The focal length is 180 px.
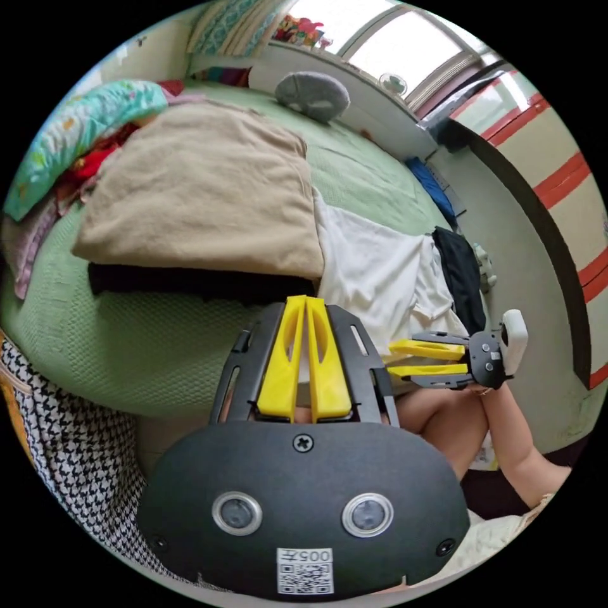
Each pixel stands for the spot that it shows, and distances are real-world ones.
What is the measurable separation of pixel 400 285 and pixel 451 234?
457 millimetres

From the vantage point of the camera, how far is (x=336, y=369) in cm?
7.8

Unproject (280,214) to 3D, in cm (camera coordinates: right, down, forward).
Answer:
(-3.3, -11.9, 20.8)

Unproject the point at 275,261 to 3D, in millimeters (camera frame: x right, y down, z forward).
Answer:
(-33, -49, 184)

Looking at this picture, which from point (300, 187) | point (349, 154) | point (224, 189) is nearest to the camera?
point (224, 189)

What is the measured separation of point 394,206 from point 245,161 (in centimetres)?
58.0

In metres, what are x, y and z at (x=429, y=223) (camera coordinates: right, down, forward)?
(0.613, -0.417, 0.705)

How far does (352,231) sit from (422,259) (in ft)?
0.94

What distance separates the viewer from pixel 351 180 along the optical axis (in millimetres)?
474

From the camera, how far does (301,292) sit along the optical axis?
0.727 feet

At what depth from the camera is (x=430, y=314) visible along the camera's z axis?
0.40 meters

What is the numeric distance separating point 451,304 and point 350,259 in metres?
0.40

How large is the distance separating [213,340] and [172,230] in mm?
136

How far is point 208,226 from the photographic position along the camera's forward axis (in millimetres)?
145

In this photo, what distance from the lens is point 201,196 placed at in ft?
0.46

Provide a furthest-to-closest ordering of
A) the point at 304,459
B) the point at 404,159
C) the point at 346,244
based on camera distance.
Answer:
1. the point at 404,159
2. the point at 346,244
3. the point at 304,459

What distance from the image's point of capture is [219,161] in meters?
0.15

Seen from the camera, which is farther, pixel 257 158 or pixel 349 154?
pixel 349 154

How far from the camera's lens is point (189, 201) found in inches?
5.11

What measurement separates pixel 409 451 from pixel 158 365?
0.816ft

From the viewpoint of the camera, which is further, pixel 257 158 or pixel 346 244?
pixel 346 244

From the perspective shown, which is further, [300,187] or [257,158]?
[300,187]

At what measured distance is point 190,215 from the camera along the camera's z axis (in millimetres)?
131
